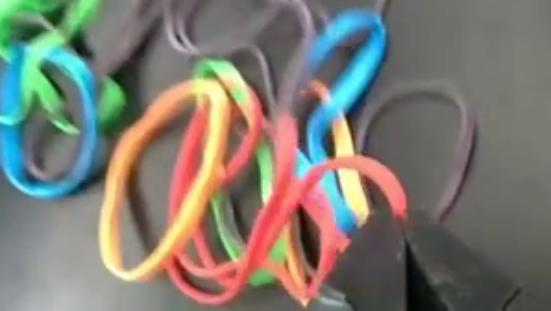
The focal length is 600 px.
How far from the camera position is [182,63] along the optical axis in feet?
0.748

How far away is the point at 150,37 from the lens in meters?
0.237

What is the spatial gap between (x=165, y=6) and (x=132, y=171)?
65mm

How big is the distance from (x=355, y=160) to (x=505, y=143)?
0.149 feet

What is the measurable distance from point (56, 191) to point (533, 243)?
0.169 m

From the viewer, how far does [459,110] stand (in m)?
0.181

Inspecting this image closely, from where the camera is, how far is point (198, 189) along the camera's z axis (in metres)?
0.201

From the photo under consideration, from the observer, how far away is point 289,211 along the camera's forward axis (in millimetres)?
191

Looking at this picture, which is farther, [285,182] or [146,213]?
[146,213]

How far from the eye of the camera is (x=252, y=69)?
0.215 m

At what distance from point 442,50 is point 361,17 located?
0.029m

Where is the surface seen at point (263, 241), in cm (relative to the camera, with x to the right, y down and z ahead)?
(-0.3, 2.7, 19.0)

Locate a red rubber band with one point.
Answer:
(322, 219)

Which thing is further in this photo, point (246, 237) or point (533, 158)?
point (246, 237)

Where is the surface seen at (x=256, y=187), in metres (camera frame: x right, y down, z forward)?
(-0.006, 0.011, 0.203)

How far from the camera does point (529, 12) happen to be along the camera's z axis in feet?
0.584

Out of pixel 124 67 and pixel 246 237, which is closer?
pixel 246 237

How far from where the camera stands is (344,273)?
0.079m
